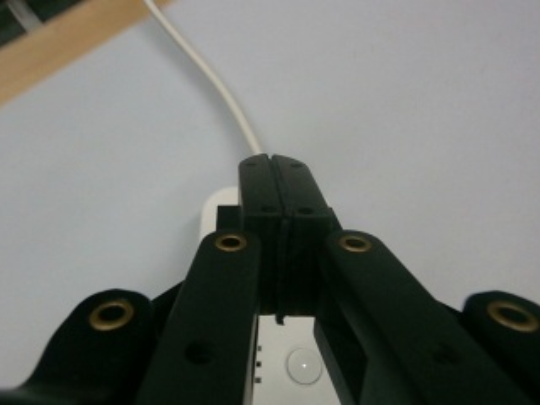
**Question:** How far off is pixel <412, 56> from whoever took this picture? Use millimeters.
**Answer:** 278 millimeters

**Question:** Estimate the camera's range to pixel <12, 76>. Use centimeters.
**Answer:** 32.1 centimeters

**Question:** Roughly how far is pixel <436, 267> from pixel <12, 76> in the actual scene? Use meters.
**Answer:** 0.380 meters

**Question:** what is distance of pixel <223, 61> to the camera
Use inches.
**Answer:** 11.4 inches

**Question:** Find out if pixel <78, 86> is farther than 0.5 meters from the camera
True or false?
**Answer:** false

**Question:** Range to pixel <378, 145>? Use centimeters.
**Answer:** 24.5 centimeters

